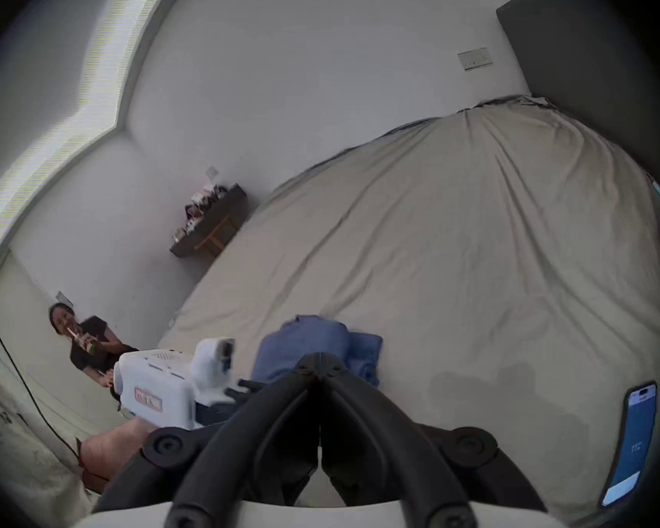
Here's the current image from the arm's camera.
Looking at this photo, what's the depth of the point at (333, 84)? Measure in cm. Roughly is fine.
about 98 cm
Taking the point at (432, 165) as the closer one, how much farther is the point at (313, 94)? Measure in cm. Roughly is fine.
about 45 cm
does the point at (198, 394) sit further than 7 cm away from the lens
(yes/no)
yes
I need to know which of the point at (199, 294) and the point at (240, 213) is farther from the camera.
the point at (240, 213)
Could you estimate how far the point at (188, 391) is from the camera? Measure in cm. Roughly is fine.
about 14 cm
